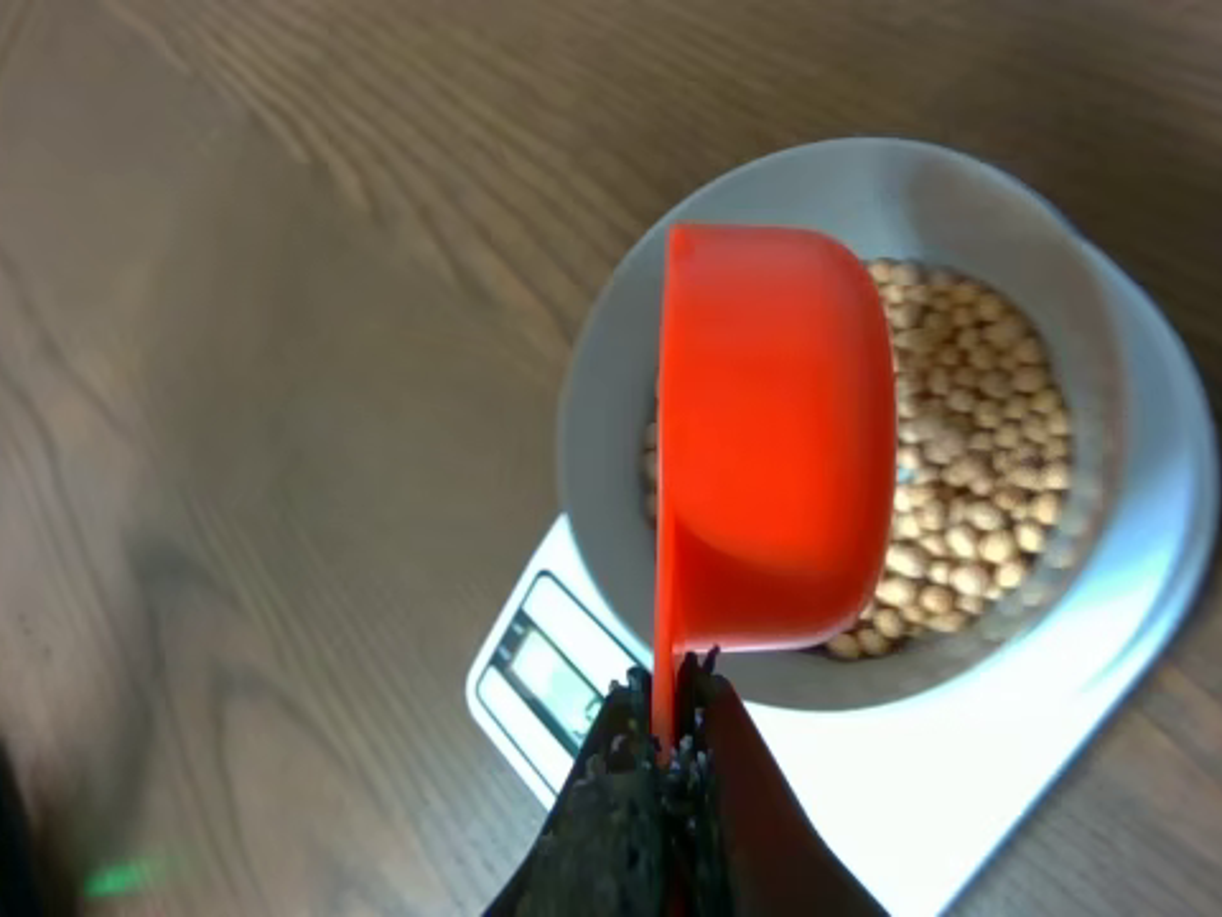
* **object width the orange scoop at pixel (775, 345):** 28 mm.
* **lens-to-bowl at pixel (905, 199) distance:** 180 mm.
* **the scale at pixel (922, 773) vs the orange scoop at pixel (775, 345) nearer:** The orange scoop.
* **distance between the orange scoop at pixel (775, 345) and the bowl at pixel (905, 199):** 101 mm.
* **longest extent of the orange scoop at pixel (775, 345):** 54 mm.
